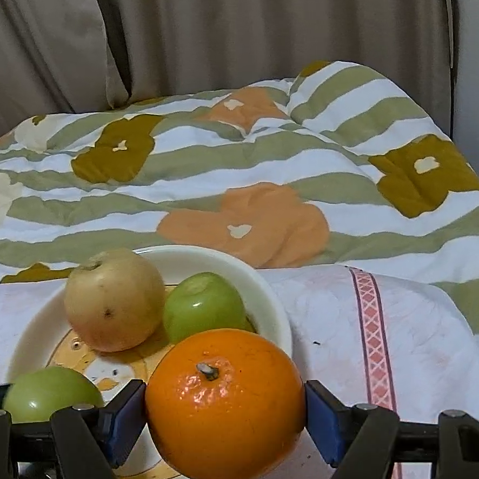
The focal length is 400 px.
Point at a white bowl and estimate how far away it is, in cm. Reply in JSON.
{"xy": [178, 263], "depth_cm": 31.4}
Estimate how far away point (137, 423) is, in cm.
12.0
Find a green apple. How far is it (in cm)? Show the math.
Location: (205, 302)
Opposite edges: (163, 313), (240, 296)
Apparent size = √((240 − 163)² + (313 − 296)²) = 79 px
Actual size ≈ 5.0 cm
Depth = focal length × actual size ÷ apparent size = 400 × 5.0 ÷ 79 = 25.3 cm
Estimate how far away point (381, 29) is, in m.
0.978
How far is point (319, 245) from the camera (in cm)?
59.0
